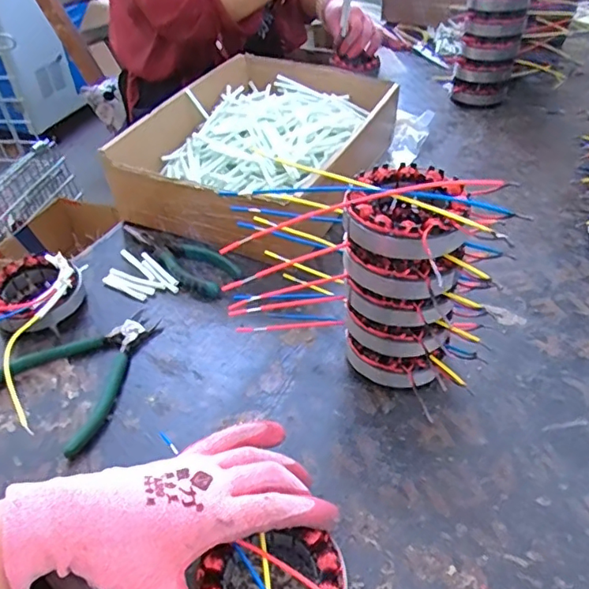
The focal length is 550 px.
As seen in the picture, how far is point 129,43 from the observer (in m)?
1.020

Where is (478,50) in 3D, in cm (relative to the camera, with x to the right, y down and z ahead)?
(27.2, -36.3, 81.0)

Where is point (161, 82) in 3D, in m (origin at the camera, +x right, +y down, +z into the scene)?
(-0.238, -0.380, 0.977)

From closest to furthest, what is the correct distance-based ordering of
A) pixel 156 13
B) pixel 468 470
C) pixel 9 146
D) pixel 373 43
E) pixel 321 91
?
pixel 468 470, pixel 321 91, pixel 156 13, pixel 373 43, pixel 9 146

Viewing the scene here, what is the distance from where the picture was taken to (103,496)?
29.4 cm

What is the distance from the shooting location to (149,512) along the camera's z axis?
294 mm

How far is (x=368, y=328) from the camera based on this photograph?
0.428 m

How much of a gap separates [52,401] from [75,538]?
0.659 feet

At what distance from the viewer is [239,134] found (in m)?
0.681

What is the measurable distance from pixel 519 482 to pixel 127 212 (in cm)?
49.1

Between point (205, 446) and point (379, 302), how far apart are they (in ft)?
0.516

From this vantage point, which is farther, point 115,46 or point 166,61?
point 115,46

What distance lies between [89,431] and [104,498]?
0.486ft

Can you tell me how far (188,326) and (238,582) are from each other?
0.775 feet

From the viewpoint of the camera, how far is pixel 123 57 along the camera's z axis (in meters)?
1.052

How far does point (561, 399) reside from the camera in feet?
1.449

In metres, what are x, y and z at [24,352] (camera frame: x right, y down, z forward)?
(-0.245, 0.053, 0.494)

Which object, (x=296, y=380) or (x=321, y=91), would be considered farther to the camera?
(x=321, y=91)

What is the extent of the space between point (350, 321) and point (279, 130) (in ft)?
1.055

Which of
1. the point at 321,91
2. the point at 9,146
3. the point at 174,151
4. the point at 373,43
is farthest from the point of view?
the point at 9,146

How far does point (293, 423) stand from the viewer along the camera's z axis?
1.424 feet

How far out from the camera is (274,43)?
108.5 centimetres

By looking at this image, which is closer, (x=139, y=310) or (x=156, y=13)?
(x=139, y=310)
